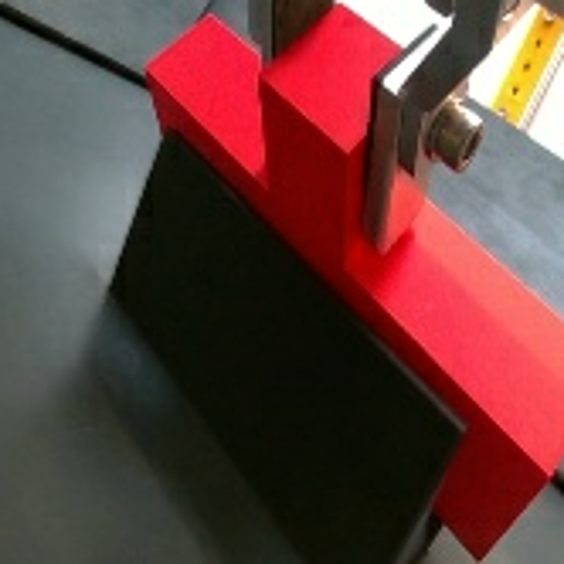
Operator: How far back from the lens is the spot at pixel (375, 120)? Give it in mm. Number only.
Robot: 117
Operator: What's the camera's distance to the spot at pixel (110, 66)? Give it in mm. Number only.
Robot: 477
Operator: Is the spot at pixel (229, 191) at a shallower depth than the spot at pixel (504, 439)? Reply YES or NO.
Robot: NO
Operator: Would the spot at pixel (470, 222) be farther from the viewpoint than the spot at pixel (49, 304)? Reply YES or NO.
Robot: YES
